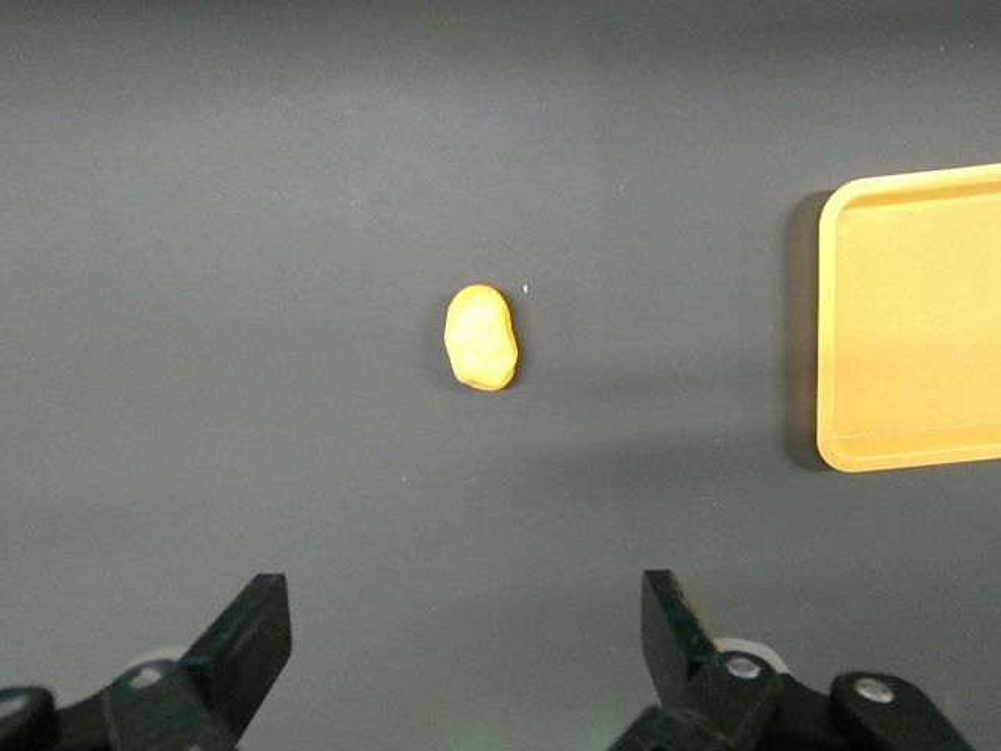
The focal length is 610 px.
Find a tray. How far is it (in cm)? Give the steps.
Position in the image: (909, 321)
Edges: (909, 174), (909, 465)
Span in the image = 465 − 174 = 291 px
True span ≈ 26.4 cm
Depth = focal length × true span ÷ span in the image = 610 × 26.4 ÷ 291 = 55.3 cm
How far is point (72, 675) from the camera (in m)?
0.65
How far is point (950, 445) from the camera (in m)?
0.57
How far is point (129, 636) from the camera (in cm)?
64.1
